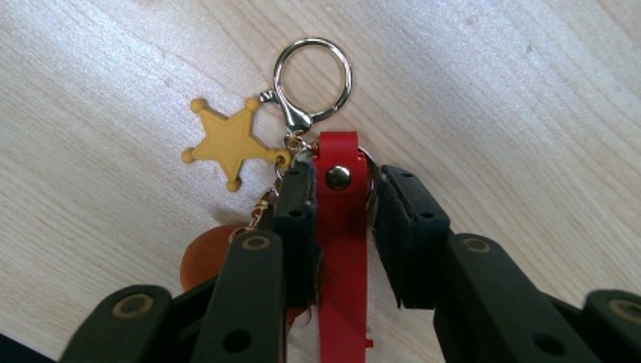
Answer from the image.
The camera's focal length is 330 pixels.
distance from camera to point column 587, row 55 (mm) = 99
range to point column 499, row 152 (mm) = 107
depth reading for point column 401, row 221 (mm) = 76
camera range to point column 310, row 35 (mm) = 94
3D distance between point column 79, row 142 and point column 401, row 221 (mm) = 100
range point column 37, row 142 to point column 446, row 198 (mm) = 133
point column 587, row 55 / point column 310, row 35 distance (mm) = 84
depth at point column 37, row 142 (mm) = 102
